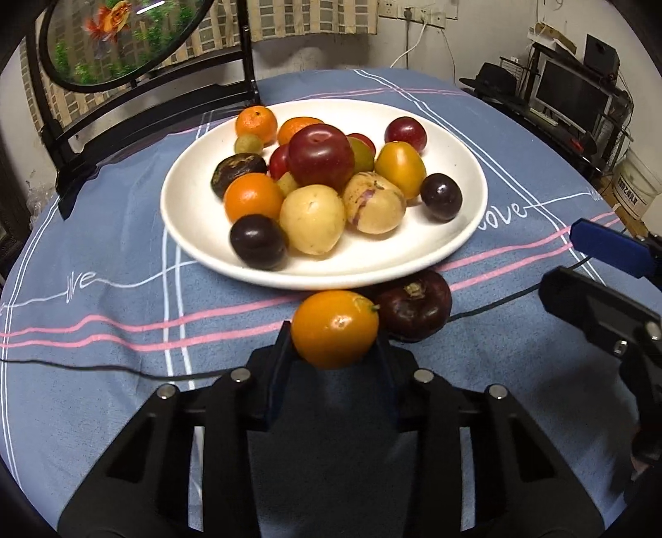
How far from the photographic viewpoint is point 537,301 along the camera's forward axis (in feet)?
0.42

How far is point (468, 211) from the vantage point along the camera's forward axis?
0.473ft

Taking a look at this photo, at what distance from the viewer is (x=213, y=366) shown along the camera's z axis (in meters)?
0.12

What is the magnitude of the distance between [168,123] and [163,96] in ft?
2.31

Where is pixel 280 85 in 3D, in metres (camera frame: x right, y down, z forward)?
(-0.092, -0.320, 0.372)

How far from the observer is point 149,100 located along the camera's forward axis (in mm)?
638

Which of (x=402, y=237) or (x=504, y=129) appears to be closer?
(x=402, y=237)

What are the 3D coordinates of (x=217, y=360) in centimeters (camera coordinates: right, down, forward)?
(-6.0, 5.1, 11.7)

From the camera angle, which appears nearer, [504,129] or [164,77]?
[164,77]

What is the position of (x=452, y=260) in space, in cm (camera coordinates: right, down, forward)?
(7.6, -0.2, 14.7)

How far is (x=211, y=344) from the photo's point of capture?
0.396ft

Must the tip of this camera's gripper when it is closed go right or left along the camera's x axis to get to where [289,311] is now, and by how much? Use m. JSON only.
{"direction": "left", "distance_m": 0.022}

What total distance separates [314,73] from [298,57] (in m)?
0.53

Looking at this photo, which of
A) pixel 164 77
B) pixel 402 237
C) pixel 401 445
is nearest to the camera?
pixel 401 445

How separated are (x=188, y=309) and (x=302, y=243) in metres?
0.08

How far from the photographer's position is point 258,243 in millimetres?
117

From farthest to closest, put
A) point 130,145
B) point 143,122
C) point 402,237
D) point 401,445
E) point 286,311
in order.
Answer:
point 130,145 > point 143,122 > point 402,237 > point 286,311 > point 401,445

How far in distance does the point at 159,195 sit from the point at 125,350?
0.15m

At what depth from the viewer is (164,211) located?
5.38 inches

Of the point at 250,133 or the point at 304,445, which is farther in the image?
the point at 250,133

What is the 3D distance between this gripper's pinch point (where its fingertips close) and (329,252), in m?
0.04

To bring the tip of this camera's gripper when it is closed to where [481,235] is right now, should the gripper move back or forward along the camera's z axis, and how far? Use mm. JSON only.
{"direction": "forward", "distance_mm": 30}

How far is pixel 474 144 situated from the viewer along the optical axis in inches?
9.42

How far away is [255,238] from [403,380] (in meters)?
0.09

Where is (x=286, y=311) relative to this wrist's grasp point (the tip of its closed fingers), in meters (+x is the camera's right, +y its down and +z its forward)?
(-0.024, -0.009, 0.002)

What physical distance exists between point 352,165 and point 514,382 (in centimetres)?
15.5

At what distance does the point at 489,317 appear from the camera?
12.5 cm
